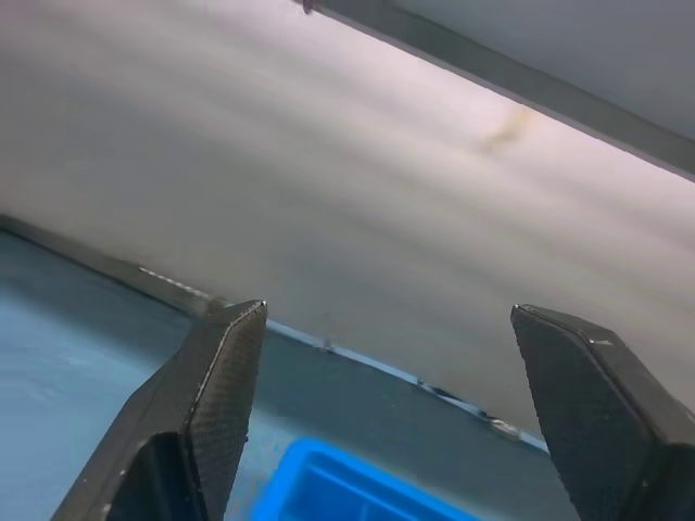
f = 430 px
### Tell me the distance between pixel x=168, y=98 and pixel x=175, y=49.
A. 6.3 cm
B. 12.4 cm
A

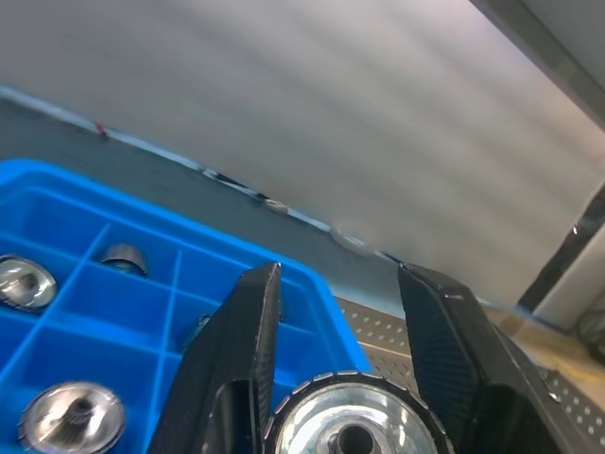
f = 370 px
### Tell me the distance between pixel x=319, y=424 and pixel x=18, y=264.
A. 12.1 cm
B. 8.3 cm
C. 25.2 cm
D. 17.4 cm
D

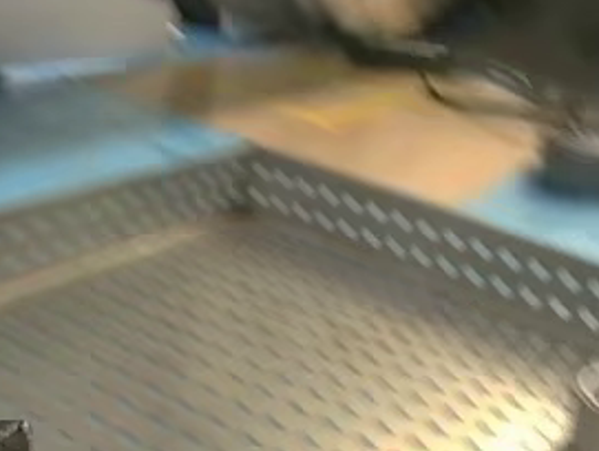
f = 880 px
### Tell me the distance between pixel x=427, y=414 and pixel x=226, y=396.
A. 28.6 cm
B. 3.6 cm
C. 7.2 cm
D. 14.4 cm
C

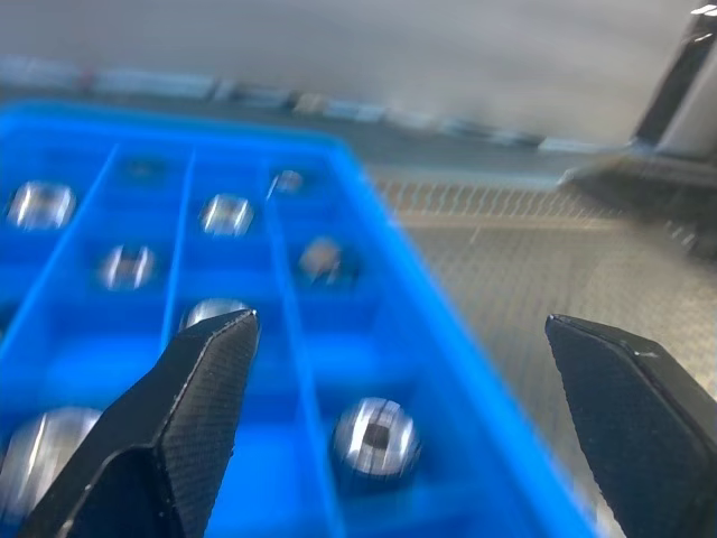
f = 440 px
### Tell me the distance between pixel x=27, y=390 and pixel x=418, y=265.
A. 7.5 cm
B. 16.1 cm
B

